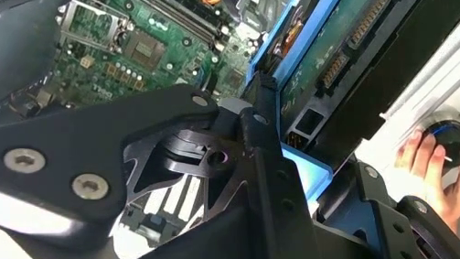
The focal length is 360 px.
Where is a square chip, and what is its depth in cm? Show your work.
Position in the image: (146, 50)
Edges: (129, 41), (160, 58)
Span in pixels = sqrt((160 - 129)^2 + (58 - 41)^2) = 35 px
Actual span ≈ 4.1 cm
Distance = focal length * actual span / span in pixels = 360 * 4.1 / 35 = 42.2 cm
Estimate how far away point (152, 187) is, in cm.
10.2
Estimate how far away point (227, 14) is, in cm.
40.9
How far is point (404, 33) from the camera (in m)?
0.107
